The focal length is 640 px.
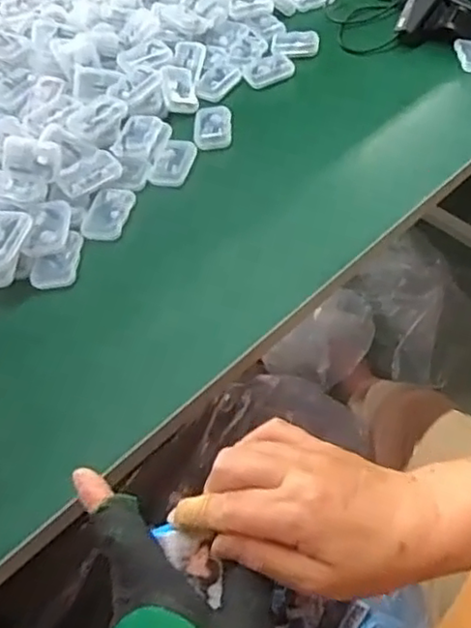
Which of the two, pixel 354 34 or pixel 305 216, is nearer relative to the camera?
pixel 305 216

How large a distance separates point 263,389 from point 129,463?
0.472 meters

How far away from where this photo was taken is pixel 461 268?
1.262 metres

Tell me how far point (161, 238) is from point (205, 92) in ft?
0.607

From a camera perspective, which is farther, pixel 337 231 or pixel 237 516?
pixel 337 231

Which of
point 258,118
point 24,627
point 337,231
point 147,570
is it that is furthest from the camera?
point 24,627

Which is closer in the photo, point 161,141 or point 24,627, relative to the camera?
point 161,141

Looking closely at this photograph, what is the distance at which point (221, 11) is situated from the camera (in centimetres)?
72.8

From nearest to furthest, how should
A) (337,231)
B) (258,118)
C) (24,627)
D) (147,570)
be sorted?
(147,570)
(337,231)
(258,118)
(24,627)

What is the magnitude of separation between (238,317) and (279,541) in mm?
270

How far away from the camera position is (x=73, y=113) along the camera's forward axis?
63.2cm

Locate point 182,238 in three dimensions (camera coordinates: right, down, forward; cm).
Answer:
(-4.9, -7.4, 61.4)

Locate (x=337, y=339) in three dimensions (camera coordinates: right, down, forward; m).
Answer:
(0.183, 0.042, 1.140)

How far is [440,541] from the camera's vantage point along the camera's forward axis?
14.96 inches

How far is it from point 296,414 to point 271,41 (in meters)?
0.508

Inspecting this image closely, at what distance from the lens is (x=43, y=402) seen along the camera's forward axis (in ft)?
1.892

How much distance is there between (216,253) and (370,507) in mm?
303

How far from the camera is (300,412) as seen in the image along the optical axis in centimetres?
92.7

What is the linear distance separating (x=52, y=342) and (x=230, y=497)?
0.882 ft

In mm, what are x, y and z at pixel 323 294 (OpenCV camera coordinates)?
(74, -17, 531)

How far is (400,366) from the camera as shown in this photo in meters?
1.236

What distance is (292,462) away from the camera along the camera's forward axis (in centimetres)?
39.4

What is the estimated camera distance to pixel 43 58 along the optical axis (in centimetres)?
68.3
